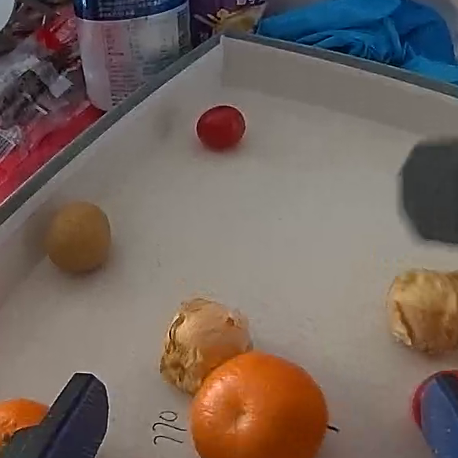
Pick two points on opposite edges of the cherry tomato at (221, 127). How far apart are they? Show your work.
Actual size ≈ 2.3 cm
Endpoints: (196, 127), (245, 127)
Size in pixels = 245 - 196 = 49 px
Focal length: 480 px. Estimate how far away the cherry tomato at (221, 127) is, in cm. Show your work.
Depth = focal length × actual size / size in pixels = 480 × 2.3 / 49 = 22.5 cm
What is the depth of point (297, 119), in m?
0.256
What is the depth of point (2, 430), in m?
0.106
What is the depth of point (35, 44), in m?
0.263
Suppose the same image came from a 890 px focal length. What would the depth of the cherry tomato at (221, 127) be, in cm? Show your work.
Depth = focal length × actual size / size in pixels = 890 × 2.3 / 49 = 41.8 cm
